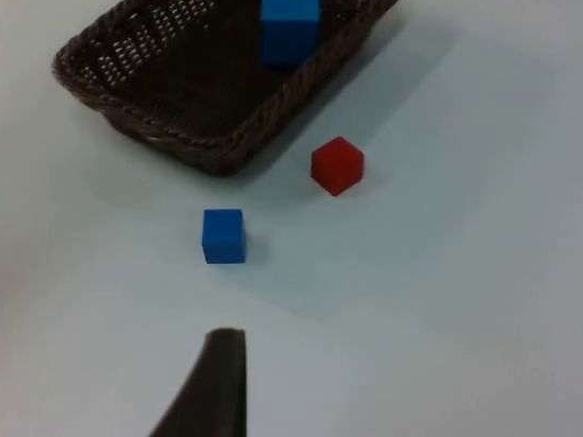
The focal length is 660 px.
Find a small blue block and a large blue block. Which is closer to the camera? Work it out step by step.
Small blue block: pixel (223, 236), depth ≈ 45.6 cm
Large blue block: pixel (290, 23), depth ≈ 56.2 cm
Depths: 45.6 < 56.2
Answer: small blue block
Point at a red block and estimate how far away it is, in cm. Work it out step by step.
Position in the image: (336, 164)
Opposite edges: (318, 184), (355, 147)
Span in pixels = sqrt((355 - 318)^2 + (184 - 147)^2) = 52 px
Actual span ≈ 4.1 cm
Depth = focal length * actual span / span in pixels = 660 * 4.1 / 52 = 52.0 cm
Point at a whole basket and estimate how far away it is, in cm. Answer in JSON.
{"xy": [162, 129], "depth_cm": 48.9}
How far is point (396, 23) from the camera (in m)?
0.66
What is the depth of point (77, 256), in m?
0.49
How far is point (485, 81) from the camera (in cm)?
59.2
